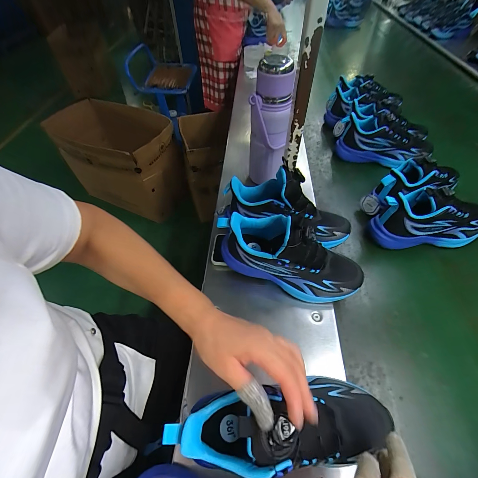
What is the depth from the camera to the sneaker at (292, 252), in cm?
39.4
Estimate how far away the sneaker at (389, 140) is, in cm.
67.5
